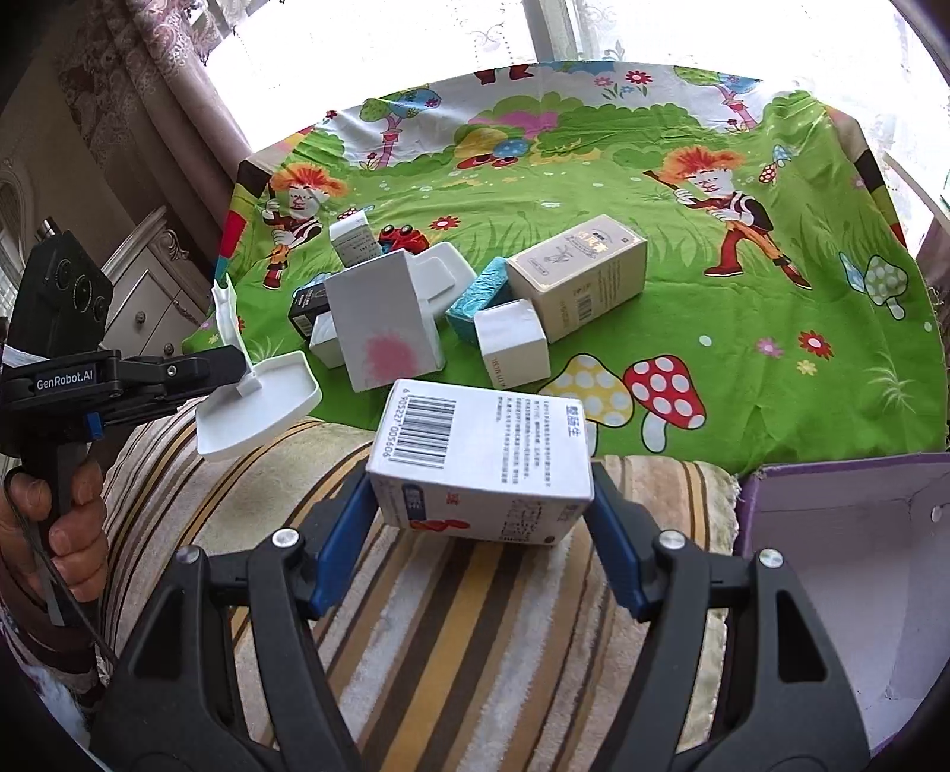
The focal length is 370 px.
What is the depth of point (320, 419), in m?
0.279
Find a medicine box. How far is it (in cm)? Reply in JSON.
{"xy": [469, 462], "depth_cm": 10.2}
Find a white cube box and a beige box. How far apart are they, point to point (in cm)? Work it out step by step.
White cube box: pixel (512, 341), depth ≈ 22.2 cm
Beige box: pixel (588, 269), depth ≈ 23.1 cm
Offset in the image plane ≈ 7.2 cm
Depth offset = 23.1 − 22.2 = 0.9 cm
Straight-line distance = √(offset in the image plane² + depth offset²) = √(7.2² + 0.9²) = 7.3 cm
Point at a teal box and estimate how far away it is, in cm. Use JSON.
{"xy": [490, 290], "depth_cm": 27.0}
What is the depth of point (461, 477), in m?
0.098
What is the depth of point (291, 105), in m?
0.557
